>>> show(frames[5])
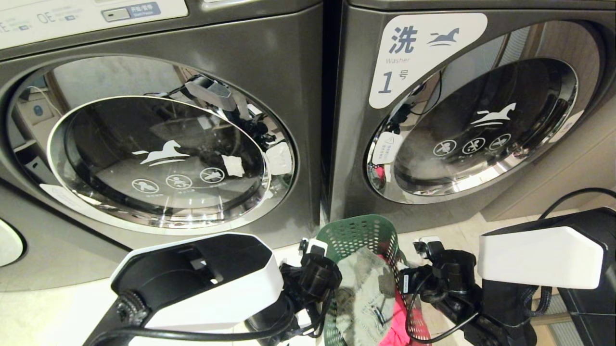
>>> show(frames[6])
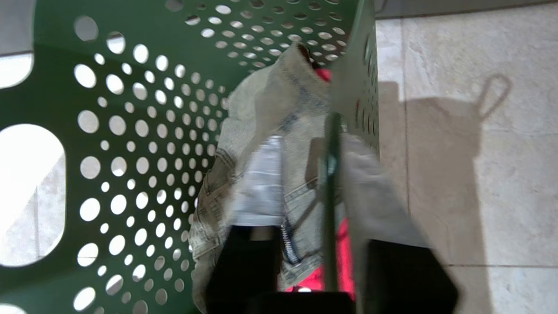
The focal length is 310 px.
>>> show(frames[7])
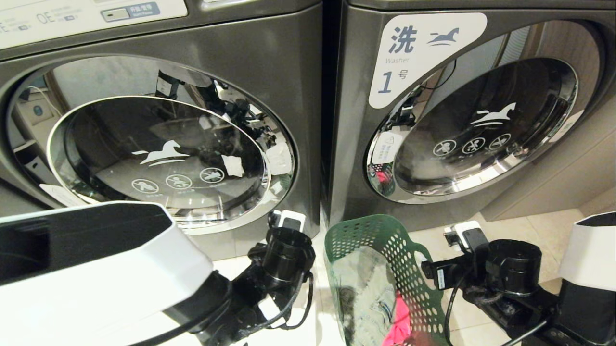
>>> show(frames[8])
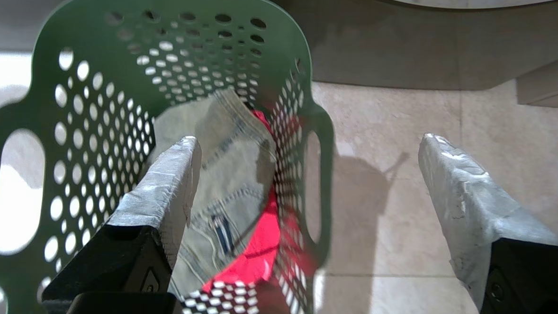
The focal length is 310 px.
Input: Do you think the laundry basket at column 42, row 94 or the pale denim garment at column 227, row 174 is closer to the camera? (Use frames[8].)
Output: laundry basket
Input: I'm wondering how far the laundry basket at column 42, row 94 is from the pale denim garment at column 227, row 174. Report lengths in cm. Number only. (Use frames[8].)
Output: 24.2
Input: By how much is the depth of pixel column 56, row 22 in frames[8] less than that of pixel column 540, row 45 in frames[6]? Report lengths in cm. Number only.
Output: 16.8
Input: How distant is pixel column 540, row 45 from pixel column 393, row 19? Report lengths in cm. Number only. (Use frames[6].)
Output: 23.4
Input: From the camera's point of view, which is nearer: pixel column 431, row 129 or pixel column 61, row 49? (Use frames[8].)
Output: pixel column 61, row 49
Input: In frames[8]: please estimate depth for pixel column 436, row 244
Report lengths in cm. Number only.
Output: 64.6
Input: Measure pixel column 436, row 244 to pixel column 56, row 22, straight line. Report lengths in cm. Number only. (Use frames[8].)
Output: 73.0
